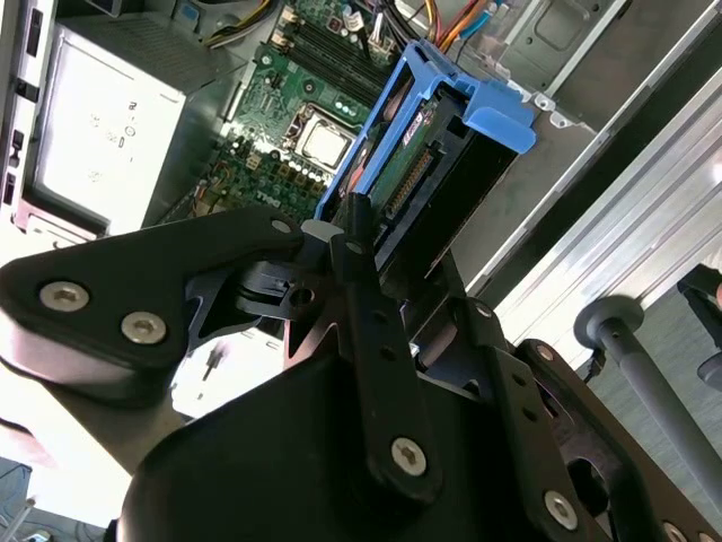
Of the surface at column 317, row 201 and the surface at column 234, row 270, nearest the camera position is the surface at column 234, row 270.
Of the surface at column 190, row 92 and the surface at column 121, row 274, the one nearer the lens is the surface at column 121, row 274.
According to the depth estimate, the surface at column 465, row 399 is 3.6 inches from the camera.
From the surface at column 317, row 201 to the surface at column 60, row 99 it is 9.3 inches.
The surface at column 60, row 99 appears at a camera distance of 11.1 inches.
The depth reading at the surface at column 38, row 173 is 12.3 inches.
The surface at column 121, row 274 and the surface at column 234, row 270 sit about 0.9 inches from each other.
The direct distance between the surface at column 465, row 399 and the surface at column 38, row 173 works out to 13.6 inches.
